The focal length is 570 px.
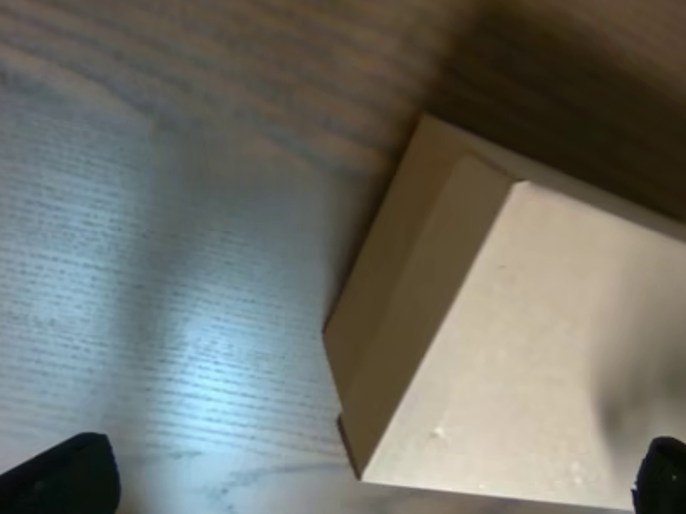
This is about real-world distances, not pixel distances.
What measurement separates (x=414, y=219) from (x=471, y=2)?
0.103 metres

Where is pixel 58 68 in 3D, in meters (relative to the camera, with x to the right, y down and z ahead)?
(-0.114, -0.076, 0.233)

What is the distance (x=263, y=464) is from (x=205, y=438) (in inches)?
1.66

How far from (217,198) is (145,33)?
76mm

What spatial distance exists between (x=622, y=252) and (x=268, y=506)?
27.7 cm

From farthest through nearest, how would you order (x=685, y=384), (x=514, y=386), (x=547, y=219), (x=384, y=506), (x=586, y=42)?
1. (x=384, y=506)
2. (x=586, y=42)
3. (x=685, y=384)
4. (x=514, y=386)
5. (x=547, y=219)

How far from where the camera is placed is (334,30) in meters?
0.247

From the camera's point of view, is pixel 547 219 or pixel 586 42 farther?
pixel 586 42

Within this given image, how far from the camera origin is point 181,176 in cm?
26.2

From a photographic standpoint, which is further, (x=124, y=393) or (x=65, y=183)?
(x=124, y=393)

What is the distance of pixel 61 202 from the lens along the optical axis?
0.840 ft

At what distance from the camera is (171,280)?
0.928ft

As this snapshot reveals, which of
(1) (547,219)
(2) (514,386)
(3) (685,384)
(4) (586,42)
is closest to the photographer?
(1) (547,219)

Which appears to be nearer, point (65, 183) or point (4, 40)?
point (4, 40)

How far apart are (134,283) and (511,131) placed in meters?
0.203

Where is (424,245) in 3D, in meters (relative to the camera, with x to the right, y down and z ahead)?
(0.034, -0.005, 0.230)

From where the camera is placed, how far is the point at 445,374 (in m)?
0.211

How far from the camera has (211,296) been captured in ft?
0.955

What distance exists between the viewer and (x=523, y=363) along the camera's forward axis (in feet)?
0.714

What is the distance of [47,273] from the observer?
0.269 metres

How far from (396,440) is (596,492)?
0.120m

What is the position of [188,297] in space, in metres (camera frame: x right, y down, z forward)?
(-0.078, 0.021, 0.289)

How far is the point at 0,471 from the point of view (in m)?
0.312
